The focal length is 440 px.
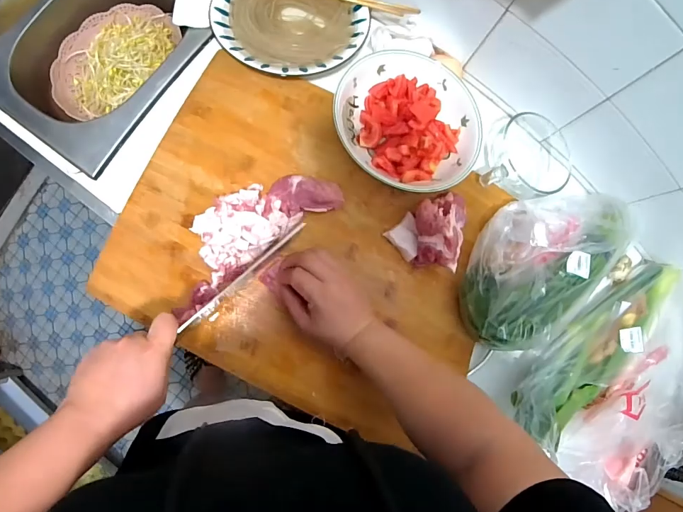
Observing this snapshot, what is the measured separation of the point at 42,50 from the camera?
549 millimetres

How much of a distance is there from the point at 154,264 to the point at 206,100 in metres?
0.22

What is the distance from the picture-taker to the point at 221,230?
477 millimetres

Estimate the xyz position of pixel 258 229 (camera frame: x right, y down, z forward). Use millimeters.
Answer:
(-93, -31, 487)

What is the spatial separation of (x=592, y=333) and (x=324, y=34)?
52.9 cm

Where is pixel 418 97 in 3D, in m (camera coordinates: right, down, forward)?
(0.101, -0.195, 0.515)

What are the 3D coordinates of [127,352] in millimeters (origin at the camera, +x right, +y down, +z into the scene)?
(-175, 79, 324)

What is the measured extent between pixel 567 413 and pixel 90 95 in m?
0.89

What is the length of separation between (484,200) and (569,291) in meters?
0.16

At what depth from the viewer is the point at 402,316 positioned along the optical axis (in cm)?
52.4

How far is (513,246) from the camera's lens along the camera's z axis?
51.6 cm

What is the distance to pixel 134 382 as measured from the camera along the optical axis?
0.31 metres

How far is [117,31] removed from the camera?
62.1 centimetres

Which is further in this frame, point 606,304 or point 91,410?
point 606,304

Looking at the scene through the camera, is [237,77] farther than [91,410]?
Yes

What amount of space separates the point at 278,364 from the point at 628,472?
1.843 ft

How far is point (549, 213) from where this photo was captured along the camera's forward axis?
20.80 inches

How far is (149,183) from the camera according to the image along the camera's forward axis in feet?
1.61

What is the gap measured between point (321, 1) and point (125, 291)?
0.46 m

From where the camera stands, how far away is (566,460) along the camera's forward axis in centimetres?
45.7
